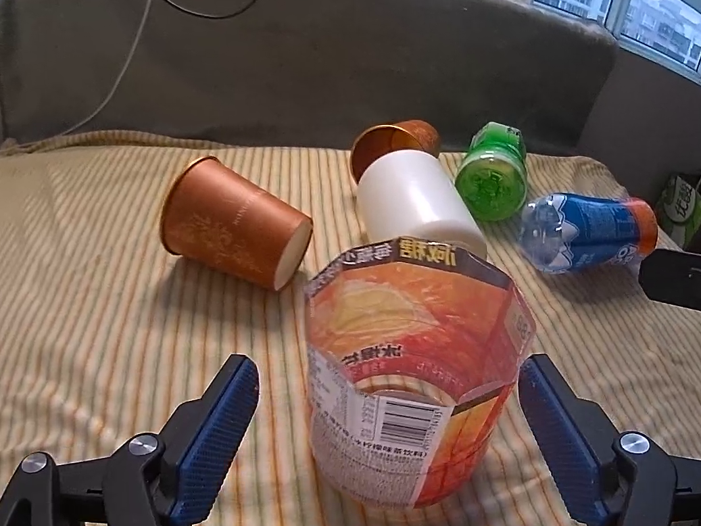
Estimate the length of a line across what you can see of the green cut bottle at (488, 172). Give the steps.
Actual size ≈ 6.1 cm
Endpoints: (456, 172), (526, 172)
Size in pixels = 526 - 456 = 70 px
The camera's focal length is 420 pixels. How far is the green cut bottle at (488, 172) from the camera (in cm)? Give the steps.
Depth = focal length * actual size / size in pixels = 420 * 6.1 / 70 = 36.6 cm
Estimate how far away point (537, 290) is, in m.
0.31
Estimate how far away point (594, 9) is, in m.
1.21
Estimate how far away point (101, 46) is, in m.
0.34
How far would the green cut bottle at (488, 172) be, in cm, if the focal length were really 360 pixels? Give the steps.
Depth = focal length * actual size / size in pixels = 360 * 6.1 / 70 = 31.4 cm
